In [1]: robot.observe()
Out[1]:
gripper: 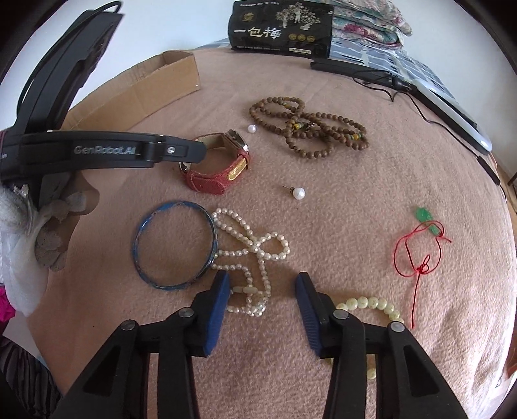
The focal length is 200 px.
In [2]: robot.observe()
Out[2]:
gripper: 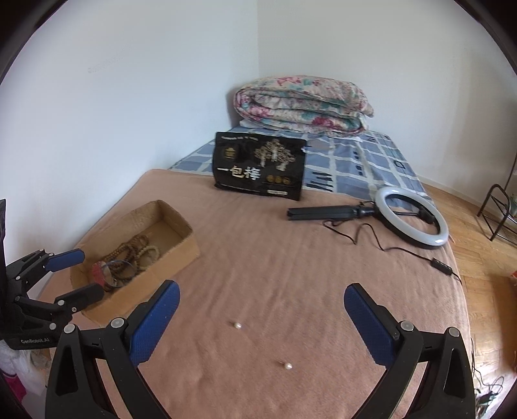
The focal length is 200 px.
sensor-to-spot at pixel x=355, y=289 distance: 96 millimetres
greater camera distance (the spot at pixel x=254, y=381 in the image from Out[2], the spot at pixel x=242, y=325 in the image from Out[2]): The spot at pixel x=242, y=325 in the image from Out[2]
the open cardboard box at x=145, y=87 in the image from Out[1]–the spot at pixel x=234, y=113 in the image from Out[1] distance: 136 millimetres
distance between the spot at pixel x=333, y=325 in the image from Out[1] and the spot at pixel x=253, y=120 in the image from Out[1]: 204 millimetres
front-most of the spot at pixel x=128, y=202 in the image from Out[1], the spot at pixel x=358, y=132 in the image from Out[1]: The spot at pixel x=128, y=202 in the image from Out[1]
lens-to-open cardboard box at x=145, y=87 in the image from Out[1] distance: 184 millimetres
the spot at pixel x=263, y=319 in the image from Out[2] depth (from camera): 273 millimetres
